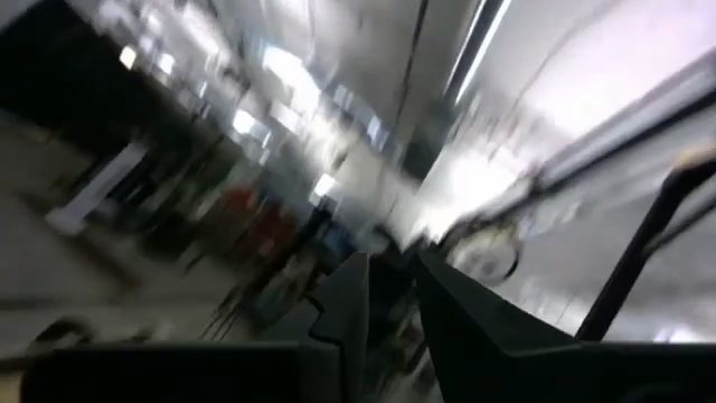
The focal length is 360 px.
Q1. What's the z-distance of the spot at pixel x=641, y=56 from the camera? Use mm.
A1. about 1557 millimetres

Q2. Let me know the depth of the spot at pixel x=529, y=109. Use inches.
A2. about 83.3 inches

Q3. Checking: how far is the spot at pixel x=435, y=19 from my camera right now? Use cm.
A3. about 204.7 centimetres

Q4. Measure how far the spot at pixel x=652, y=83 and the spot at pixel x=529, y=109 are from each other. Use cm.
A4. about 59.7 centimetres

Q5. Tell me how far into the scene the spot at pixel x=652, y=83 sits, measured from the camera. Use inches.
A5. about 63.7 inches

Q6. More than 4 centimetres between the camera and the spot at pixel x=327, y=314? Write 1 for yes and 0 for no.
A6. 1

